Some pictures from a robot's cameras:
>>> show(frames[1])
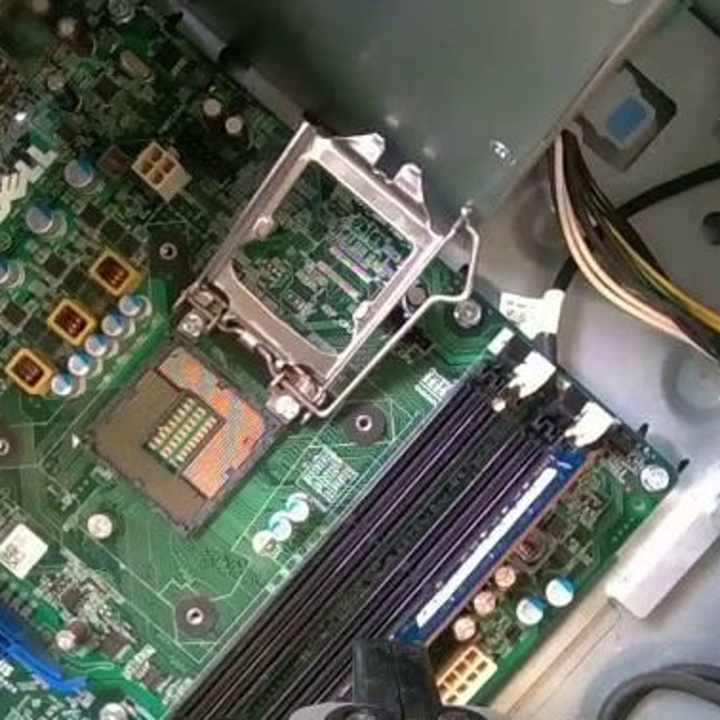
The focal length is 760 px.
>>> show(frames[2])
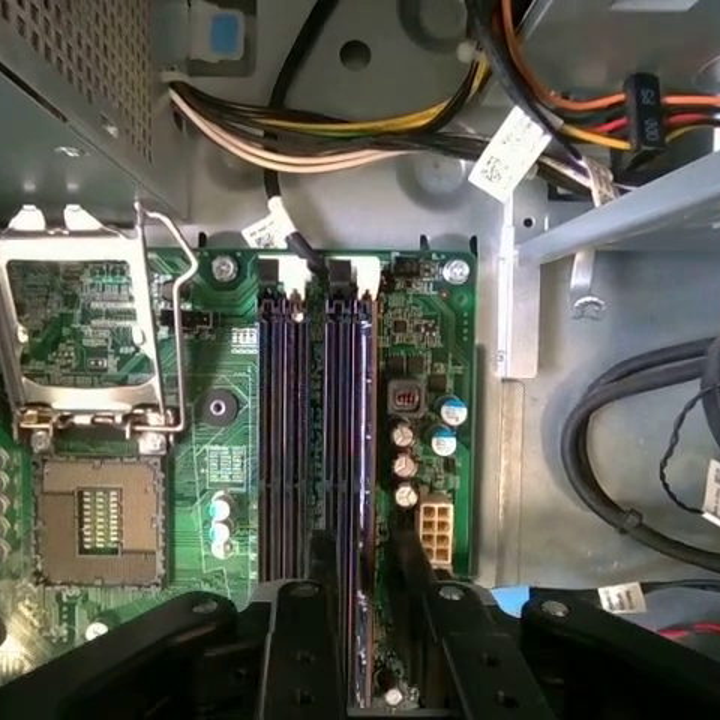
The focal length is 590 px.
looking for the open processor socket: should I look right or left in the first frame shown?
Left.
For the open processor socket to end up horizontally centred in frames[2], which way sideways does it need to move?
Right.
